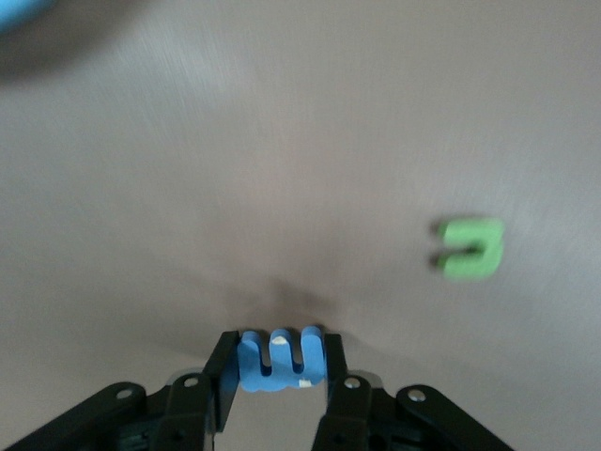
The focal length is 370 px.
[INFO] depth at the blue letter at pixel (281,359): 6.0 inches
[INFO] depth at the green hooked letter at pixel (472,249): 6.1 inches
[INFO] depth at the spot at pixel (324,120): 5.8 inches
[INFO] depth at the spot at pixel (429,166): 5.9 inches
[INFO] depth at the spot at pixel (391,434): 4.1 inches
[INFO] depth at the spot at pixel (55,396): 6.6 inches
